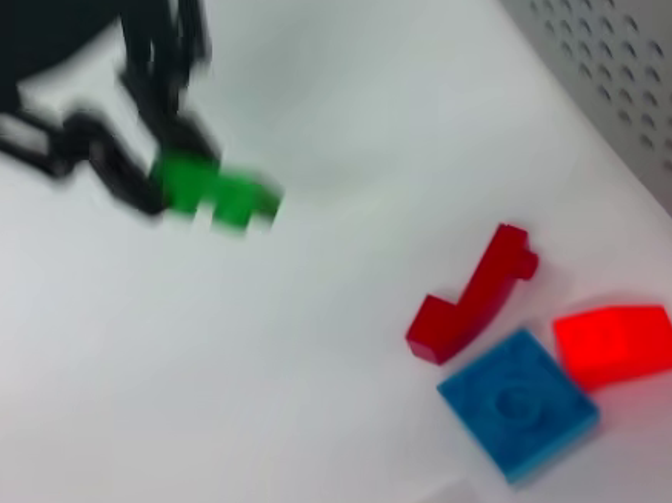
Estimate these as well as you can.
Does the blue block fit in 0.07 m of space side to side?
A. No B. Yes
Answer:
B
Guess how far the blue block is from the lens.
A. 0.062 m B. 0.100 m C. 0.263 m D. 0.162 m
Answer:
C
